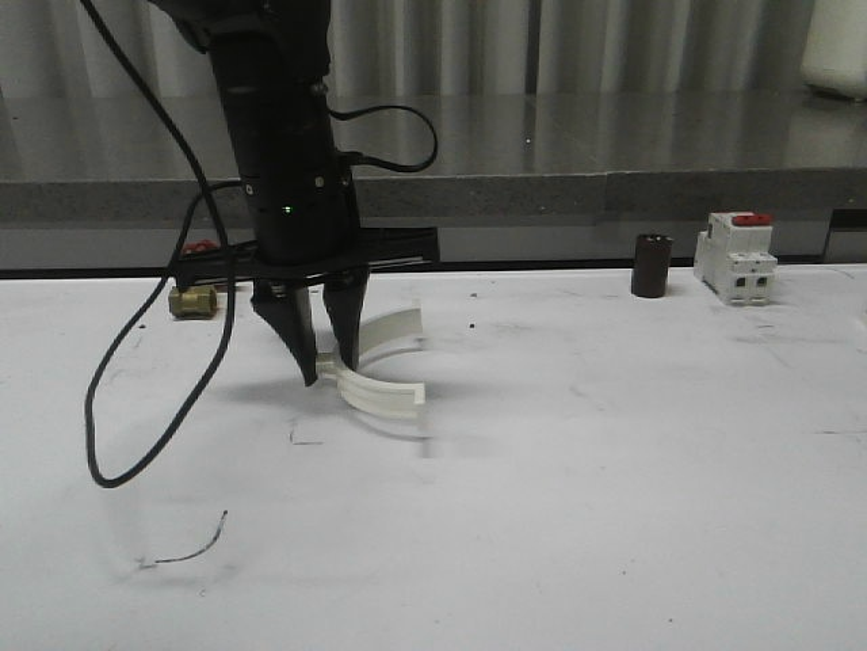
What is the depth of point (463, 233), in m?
0.657
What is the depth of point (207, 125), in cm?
124.9
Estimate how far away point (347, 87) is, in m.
1.200
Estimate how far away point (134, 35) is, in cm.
122.7
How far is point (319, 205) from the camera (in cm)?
37.5
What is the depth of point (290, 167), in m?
0.359
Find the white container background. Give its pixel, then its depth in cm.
(835, 54), 101.4 cm
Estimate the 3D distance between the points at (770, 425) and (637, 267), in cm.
20.7
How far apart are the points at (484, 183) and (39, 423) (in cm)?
40.5
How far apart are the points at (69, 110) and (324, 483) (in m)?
1.209
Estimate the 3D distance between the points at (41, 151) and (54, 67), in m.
0.157
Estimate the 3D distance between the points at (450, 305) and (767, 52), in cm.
103.3
